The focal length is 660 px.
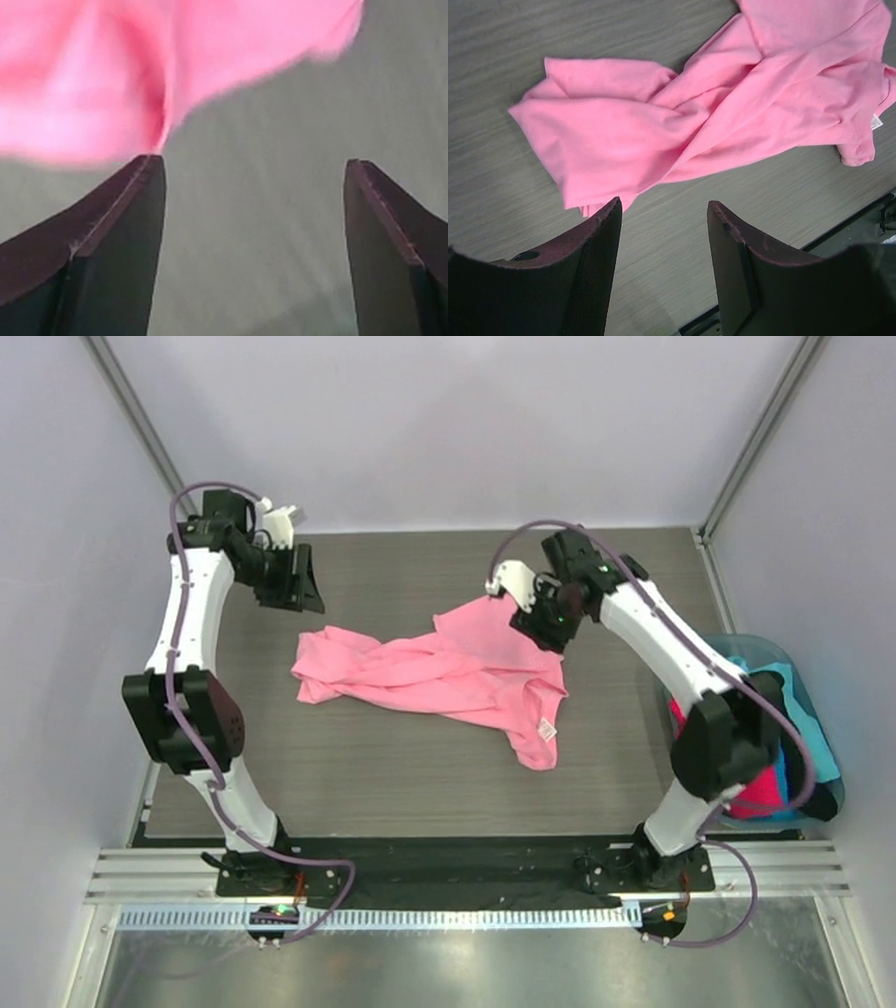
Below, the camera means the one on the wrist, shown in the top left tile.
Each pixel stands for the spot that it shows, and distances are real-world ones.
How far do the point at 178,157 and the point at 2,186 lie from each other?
0.263ft

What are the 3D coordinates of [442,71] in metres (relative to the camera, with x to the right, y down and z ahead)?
(0.106, -0.047, 0.312)

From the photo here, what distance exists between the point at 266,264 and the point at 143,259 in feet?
0.772

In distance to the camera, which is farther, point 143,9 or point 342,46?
point 342,46

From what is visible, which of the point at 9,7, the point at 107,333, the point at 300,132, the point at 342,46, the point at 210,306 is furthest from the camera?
the point at 210,306

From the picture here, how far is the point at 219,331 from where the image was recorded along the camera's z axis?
1.227 ft

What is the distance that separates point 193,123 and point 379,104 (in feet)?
0.297

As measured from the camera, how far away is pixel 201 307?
36.4 cm

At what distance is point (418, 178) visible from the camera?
34.3 cm

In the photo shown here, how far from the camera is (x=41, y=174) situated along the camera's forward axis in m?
0.309

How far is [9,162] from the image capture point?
303 millimetres

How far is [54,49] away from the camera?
9.58 inches

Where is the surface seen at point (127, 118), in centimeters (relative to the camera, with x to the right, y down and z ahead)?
(-3.8, -2.0, 26.4)

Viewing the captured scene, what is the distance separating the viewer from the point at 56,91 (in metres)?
0.248

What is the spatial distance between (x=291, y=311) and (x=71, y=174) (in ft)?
0.481

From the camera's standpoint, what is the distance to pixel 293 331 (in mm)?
383

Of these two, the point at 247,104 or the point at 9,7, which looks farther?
the point at 247,104

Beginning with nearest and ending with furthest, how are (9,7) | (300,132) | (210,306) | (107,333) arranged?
1. (107,333)
2. (9,7)
3. (300,132)
4. (210,306)

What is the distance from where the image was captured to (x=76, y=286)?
0.275ft

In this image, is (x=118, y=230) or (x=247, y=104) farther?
(x=247, y=104)

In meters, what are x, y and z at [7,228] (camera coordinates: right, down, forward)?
(-0.101, 0.028, 0.321)

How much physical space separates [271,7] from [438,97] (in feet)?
0.358

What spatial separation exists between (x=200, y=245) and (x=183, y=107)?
0.088 meters
